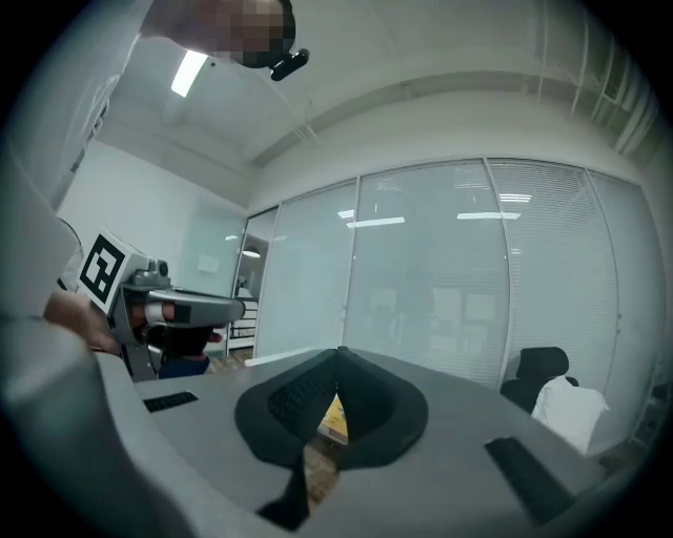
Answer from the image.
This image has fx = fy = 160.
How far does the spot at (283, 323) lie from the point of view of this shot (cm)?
The depth is 143.0 cm.
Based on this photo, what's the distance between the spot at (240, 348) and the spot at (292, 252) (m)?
Close to 1.943 m.
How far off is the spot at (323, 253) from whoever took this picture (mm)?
It's roughly 1356 mm from the lens.
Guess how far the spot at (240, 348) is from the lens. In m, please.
Approximately 2.203 m.
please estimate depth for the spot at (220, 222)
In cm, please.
Close to 196.0 cm.
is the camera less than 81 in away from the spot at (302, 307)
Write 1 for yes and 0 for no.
1
